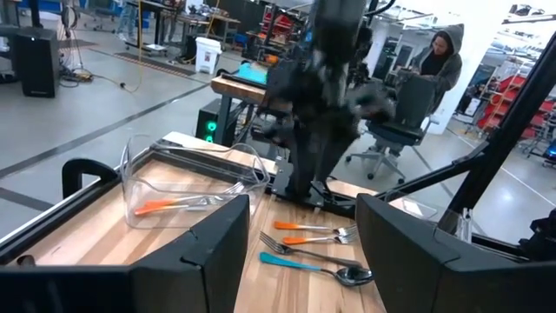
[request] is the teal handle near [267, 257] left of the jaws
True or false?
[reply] True
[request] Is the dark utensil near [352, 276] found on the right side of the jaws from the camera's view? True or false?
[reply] True
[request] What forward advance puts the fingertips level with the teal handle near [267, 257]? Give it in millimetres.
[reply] 308 millimetres
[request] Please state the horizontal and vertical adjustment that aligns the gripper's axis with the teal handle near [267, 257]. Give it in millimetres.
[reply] Left by 34 millimetres, down by 276 millimetres
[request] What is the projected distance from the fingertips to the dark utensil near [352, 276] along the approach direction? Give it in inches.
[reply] 12 inches
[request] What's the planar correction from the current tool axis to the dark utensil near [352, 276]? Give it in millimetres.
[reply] Right by 116 millimetres, down by 307 millimetres
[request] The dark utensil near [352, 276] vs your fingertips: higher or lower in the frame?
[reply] Lower
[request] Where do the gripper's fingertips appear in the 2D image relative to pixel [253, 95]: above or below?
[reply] Below
